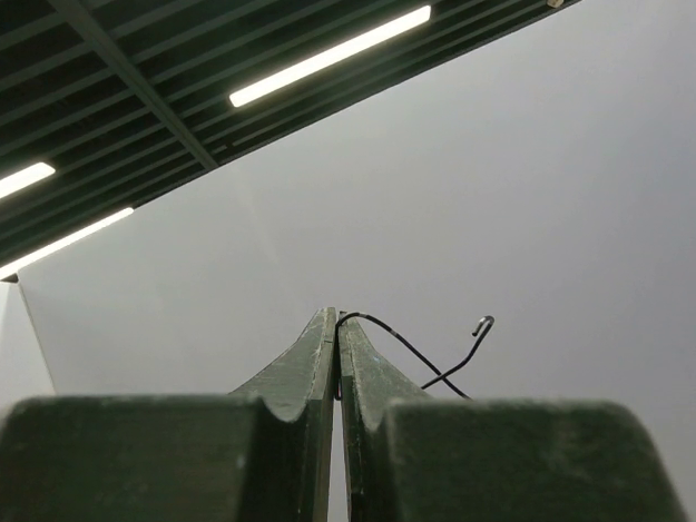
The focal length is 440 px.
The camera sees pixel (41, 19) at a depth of 1.502 metres.
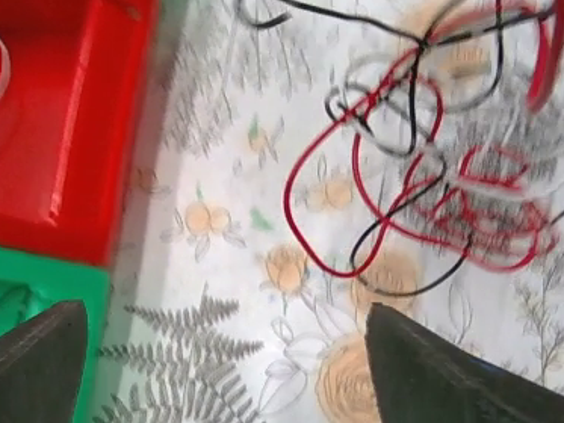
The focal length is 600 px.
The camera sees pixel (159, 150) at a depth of 0.265 metres.
